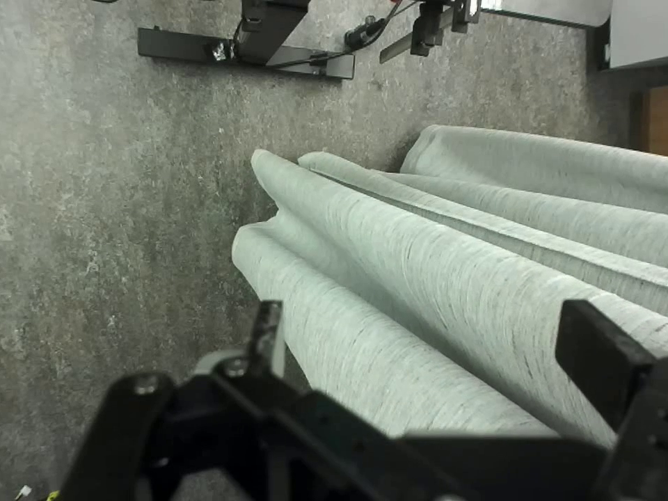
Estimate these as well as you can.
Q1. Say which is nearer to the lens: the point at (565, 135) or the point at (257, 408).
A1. point at (257, 408)

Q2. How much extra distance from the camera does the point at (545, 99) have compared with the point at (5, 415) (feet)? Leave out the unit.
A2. 1.0

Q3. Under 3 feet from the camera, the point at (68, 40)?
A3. no

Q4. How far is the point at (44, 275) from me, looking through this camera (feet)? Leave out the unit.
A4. 4.4

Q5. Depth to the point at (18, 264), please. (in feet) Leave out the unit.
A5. 4.3

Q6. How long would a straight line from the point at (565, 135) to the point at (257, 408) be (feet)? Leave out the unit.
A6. 6.1

